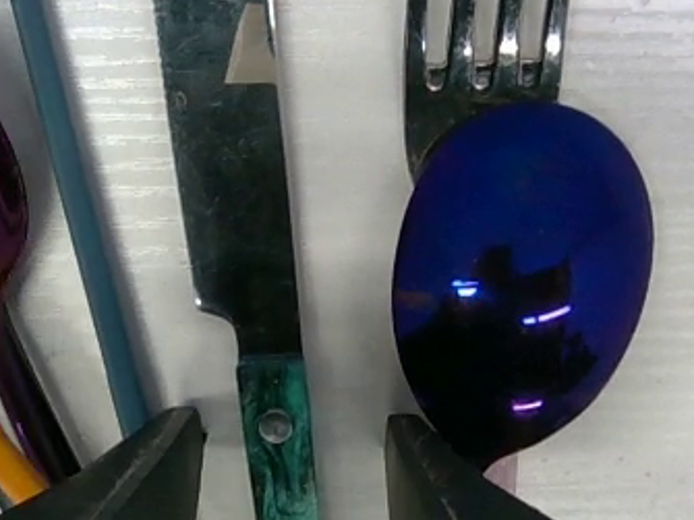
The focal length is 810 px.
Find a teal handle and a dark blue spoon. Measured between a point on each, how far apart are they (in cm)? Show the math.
Teal handle: at (276, 400), depth ≈ 14.2 cm
Dark blue spoon: at (525, 241), depth ≈ 11.9 cm
Offset in the image plane ≈ 4.6 cm
Depth offset = 14.2 - 11.9 = 2.3 cm
Straight-line distance = sqrt(offset in the image plane^2 + depth offset^2) = sqrt(4.6^2 + 2.3^2) = 5.1 cm
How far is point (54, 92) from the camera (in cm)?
12.3
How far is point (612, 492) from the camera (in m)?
0.154
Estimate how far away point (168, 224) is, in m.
0.133
